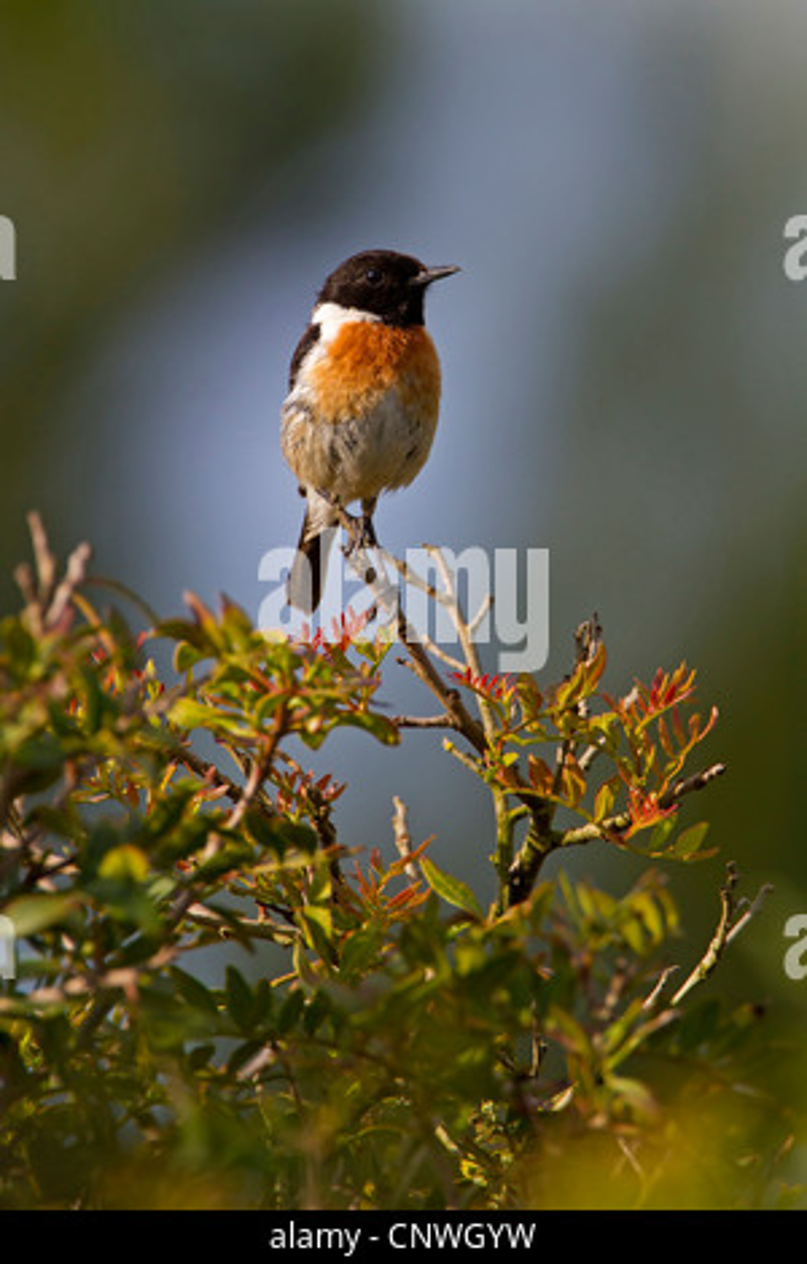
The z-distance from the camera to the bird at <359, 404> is 0.686 m.
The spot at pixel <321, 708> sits 0.341 m from the camera.
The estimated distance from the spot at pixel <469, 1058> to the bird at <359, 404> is 0.382 m.
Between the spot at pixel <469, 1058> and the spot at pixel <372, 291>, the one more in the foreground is the spot at pixel <469, 1058>.
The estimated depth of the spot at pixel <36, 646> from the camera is 0.325 m.
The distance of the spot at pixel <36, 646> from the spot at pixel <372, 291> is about 0.413 m.
